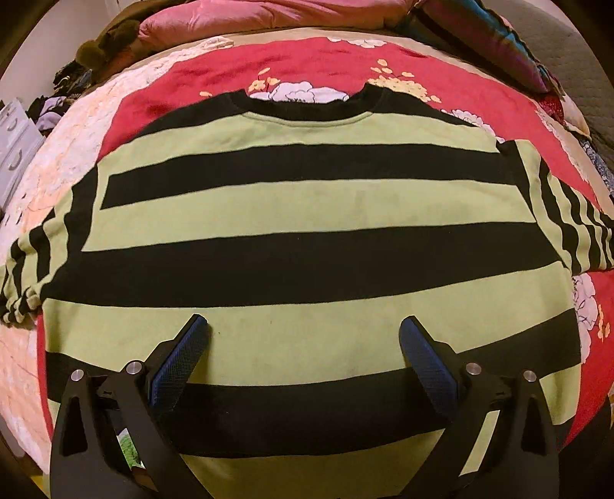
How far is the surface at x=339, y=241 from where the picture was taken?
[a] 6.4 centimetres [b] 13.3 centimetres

[b]

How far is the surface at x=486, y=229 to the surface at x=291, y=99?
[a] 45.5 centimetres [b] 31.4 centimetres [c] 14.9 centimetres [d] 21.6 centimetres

[d]

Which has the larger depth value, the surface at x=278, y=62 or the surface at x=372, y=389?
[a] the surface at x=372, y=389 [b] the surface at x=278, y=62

[b]

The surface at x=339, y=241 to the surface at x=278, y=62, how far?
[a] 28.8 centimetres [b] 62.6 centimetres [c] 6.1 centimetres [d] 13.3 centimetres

[a]

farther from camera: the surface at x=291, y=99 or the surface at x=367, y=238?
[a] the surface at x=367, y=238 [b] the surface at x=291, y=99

[b]

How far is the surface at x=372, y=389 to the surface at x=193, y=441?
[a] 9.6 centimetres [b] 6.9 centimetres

[a]

